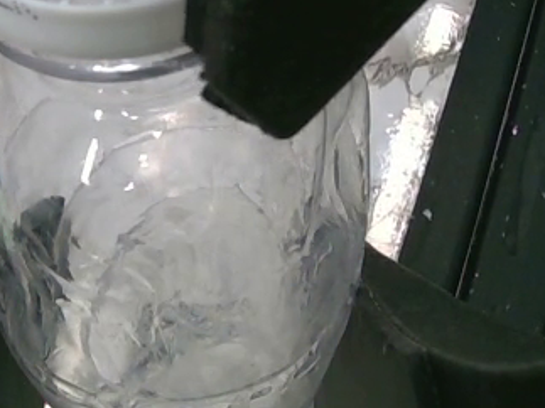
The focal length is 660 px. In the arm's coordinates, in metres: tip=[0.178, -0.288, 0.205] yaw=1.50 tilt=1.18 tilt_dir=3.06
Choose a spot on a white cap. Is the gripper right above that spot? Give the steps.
White cap: pixel (46, 24)
Where the gripper would land: (182, 212)
Gap right in the image ≈ -0.011 m
Gap up in the image ≈ 0.004 m
Image right, in the arm's axes = (cos(yaw), sin(yaw)) = (cos(1.50), sin(1.50)) = (0.071, 0.997)
Image up, in the arm's axes = (-sin(yaw), cos(yaw)) = (-0.997, 0.071)
Move = gap right × image right + gap up × image up = -0.011 × (0.071, 0.997) + 0.004 × (-0.997, 0.071) = (-0.005, -0.011) m
New position = tip + move = (0.178, -0.288) + (-0.005, -0.011) = (0.173, -0.299) m
Length of the move = √((-0.005)² + (-0.011)²) = 0.012 m
Lined up (within 0.02 m)? 0.012 < 0.02, so yes
